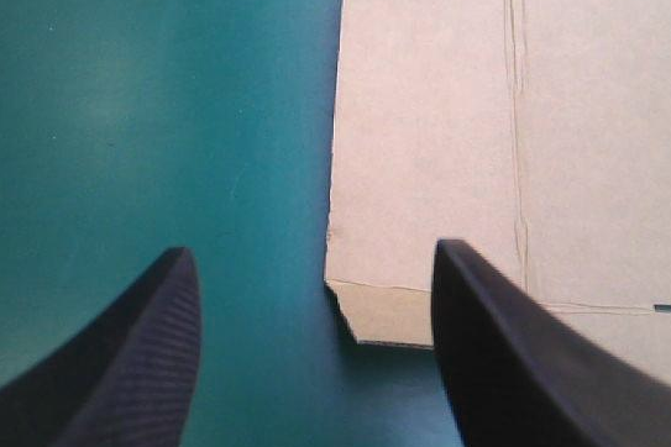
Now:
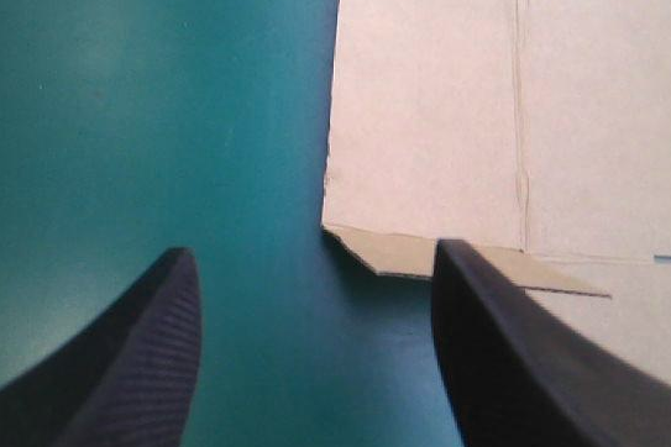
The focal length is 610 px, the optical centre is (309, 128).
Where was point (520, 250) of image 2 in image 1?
hidden
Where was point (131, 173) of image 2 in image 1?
[138, 223]
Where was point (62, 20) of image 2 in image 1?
[75, 75]
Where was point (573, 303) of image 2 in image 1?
hidden
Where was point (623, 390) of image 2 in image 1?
on the gripper
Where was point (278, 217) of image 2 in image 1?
[281, 267]
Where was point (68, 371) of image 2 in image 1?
on the gripper
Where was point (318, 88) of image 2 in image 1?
[319, 138]
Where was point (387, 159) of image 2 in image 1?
[387, 208]
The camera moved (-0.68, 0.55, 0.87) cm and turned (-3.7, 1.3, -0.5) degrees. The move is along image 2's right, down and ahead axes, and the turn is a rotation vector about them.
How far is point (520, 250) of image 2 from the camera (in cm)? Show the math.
Same point in image 1: hidden, so can't triangulate
Depth by eye: about 29.0 cm
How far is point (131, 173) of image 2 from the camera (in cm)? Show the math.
Same point in image 1: (138, 223)
Lens distortion: small
Without the rotation = (138, 223) rotated by (3.7, -1.3, 0.5) degrees = (124, 182)
Disparity in y = 182 - 173 = 9 px, too small to triangulate
Depth by eye: about 32.0 cm
